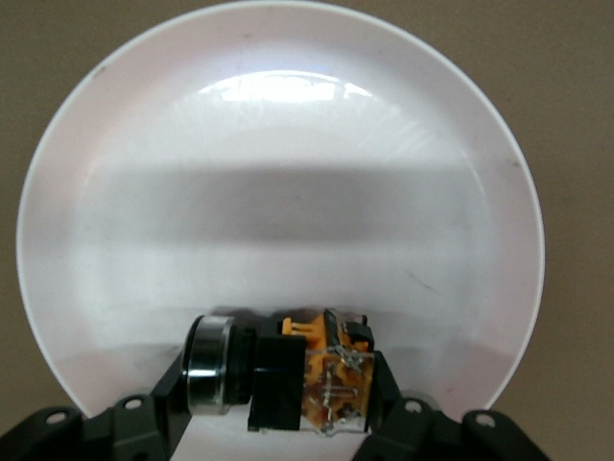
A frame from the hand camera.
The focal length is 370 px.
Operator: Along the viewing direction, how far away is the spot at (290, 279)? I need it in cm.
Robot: 15.0 centimetres
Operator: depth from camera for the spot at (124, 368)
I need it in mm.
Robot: 154 millimetres
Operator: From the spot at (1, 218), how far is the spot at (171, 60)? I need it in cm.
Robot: 9.6 centimetres
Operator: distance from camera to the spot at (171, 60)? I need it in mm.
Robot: 121 millimetres
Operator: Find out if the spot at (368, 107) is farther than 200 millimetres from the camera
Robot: no
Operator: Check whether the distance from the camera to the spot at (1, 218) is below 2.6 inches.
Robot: no
